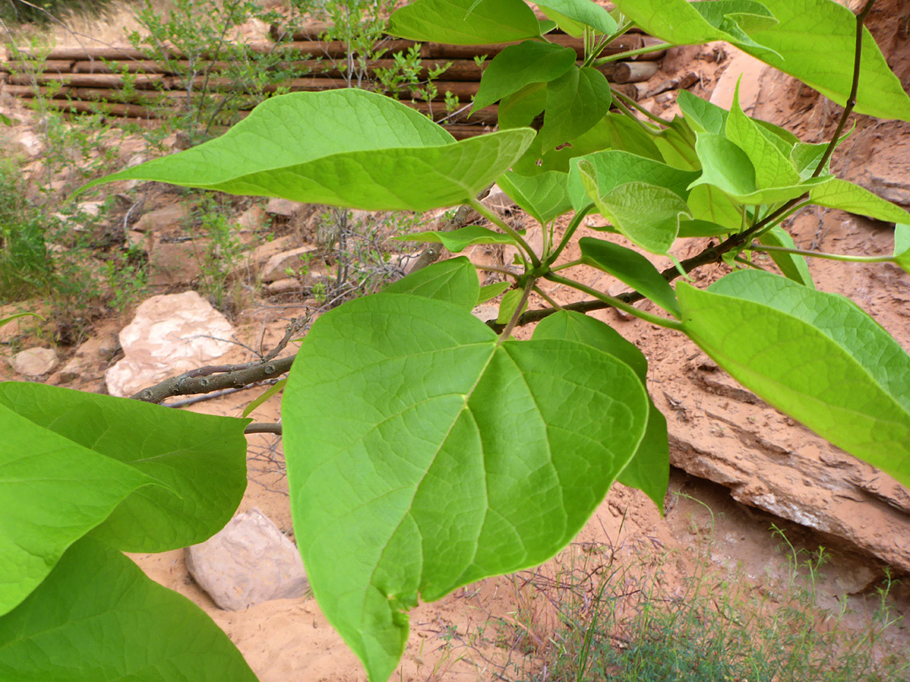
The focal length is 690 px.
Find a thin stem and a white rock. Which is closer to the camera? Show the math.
Thin stem: pixel (615, 302), depth ≈ 30.7 cm
White rock: pixel (168, 341), depth ≈ 208.0 cm
Depths: 30.7 < 208.0
Closer: thin stem
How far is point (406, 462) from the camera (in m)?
0.23
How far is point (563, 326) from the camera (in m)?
0.34
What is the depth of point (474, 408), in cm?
25.8
